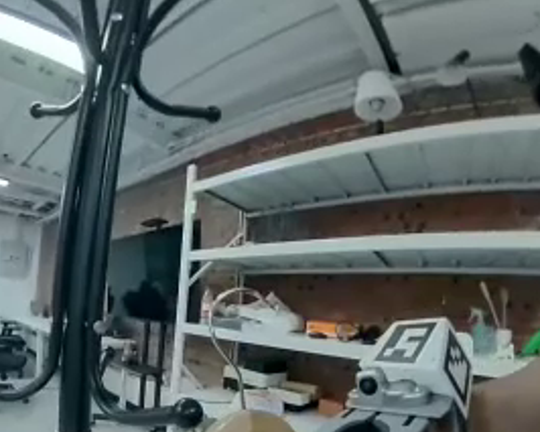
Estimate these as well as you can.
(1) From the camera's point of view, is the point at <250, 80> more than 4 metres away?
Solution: No
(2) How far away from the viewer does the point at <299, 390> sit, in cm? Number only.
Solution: 158.1
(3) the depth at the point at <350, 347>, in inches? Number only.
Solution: 46.5
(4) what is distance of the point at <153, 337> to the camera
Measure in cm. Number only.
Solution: 234.2
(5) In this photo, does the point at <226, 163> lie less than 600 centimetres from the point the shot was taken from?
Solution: Yes
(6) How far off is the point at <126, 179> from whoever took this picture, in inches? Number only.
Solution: 130.6
